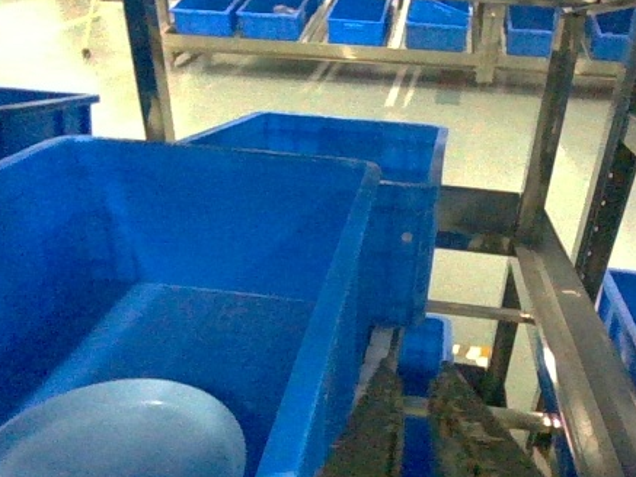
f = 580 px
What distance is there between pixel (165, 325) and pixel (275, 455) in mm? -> 398 mm.
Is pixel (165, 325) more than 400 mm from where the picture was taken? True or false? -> True.
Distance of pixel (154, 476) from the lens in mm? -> 416 mm.
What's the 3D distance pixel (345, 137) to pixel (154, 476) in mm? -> 706 mm.
